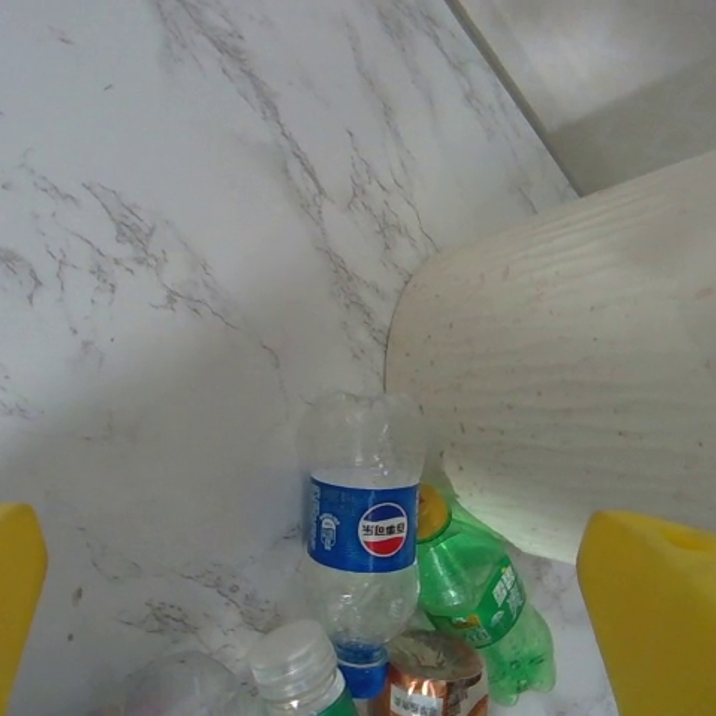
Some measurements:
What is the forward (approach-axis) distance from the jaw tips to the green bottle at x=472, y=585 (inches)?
About 6.3in.

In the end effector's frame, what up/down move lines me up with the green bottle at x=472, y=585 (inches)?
Move the gripper 8.2in down.

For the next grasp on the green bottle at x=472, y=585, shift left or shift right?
Right, as far as I can tell.

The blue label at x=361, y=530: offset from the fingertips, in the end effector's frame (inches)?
Go 0.9in right, 5.5in down and 5.4in forward.

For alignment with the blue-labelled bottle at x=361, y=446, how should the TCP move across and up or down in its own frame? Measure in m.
The gripper should go 0.024m right and 0.109m down.

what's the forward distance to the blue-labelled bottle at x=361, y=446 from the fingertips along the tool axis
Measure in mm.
162mm in the pointing direction.

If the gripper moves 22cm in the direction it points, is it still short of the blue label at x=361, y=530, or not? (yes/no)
no

